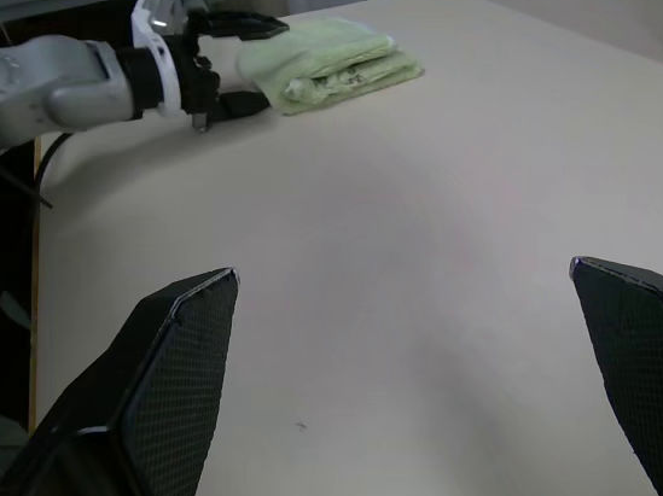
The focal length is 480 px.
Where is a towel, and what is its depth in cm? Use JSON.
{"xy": [327, 62], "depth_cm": 44.3}
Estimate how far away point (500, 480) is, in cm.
19.1
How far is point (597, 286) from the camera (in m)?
0.092
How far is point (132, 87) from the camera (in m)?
0.356
